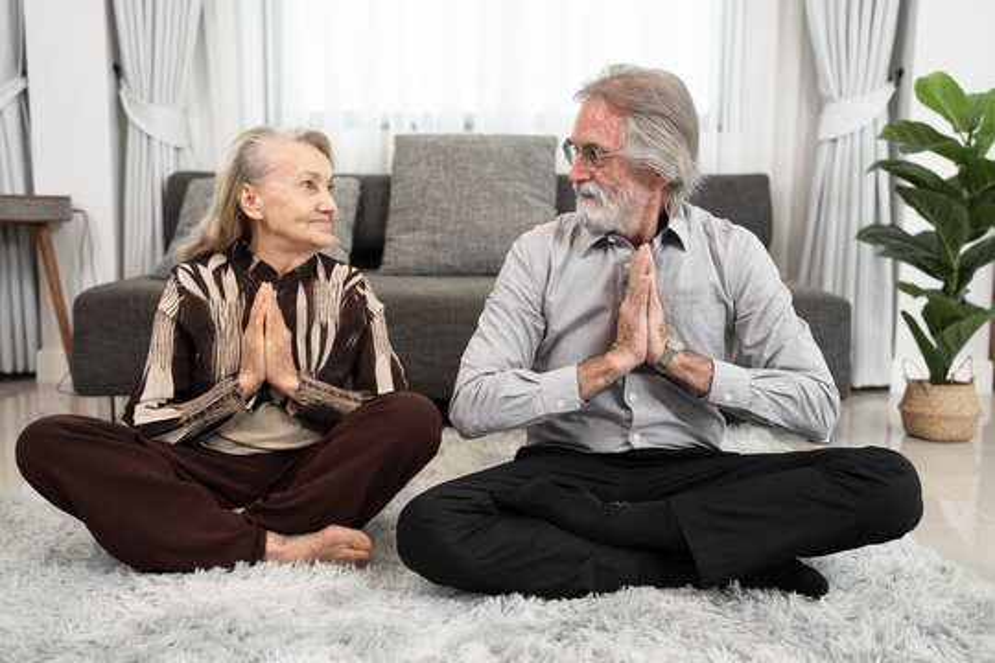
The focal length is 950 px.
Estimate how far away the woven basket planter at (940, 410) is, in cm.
303.5
